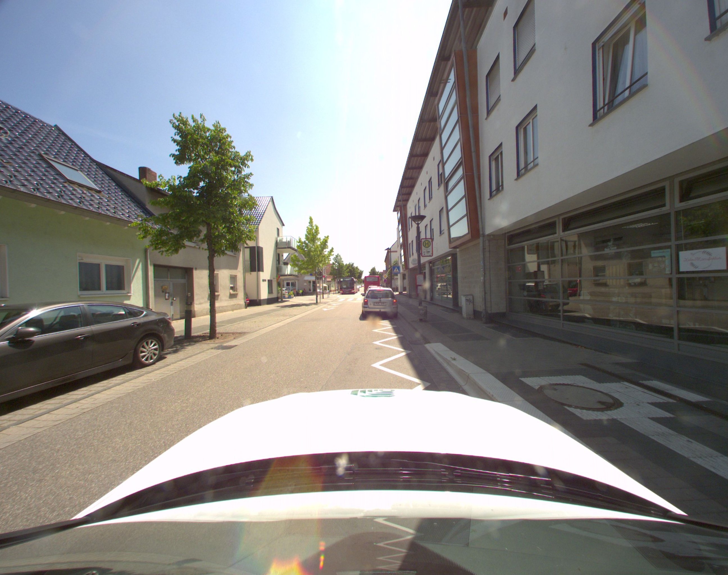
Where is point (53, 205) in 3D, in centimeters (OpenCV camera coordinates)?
(-889, -224, 767)

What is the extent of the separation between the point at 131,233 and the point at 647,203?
1628 centimetres

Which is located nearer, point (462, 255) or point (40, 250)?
point (40, 250)

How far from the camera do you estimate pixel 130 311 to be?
5.61 meters

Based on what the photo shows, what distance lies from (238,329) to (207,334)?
114 cm

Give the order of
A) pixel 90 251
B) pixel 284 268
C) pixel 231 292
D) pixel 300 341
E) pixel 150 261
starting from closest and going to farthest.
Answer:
pixel 300 341
pixel 90 251
pixel 150 261
pixel 231 292
pixel 284 268

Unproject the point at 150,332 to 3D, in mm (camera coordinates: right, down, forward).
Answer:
(-4758, 992, 5930)

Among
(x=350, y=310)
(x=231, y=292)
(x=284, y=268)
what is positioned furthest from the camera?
(x=284, y=268)

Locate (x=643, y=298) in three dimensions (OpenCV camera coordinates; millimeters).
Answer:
(5829, 269, 5795)

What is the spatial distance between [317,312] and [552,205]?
1332 centimetres

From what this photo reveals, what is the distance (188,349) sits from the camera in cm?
693

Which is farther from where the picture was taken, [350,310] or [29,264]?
[350,310]

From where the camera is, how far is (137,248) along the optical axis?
11.3 m

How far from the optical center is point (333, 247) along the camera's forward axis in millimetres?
26511

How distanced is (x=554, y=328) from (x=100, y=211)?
1427cm

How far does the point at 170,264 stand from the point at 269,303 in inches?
539

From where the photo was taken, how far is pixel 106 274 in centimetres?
1016

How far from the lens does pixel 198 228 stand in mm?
7993

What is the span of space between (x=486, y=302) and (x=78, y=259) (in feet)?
45.4

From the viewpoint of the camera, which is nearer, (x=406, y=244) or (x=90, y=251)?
(x=90, y=251)

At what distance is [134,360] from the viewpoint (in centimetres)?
542

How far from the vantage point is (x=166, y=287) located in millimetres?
13527

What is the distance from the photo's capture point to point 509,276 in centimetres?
982
